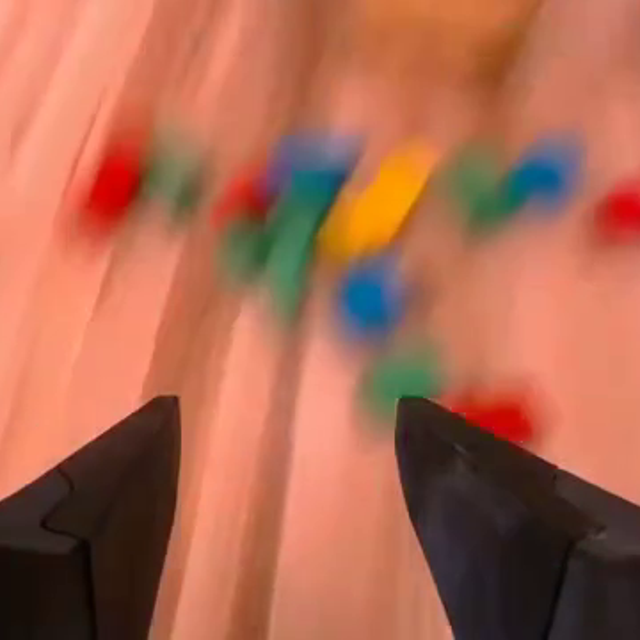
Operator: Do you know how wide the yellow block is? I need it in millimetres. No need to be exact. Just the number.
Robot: 30
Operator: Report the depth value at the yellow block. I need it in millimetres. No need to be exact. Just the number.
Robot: 350
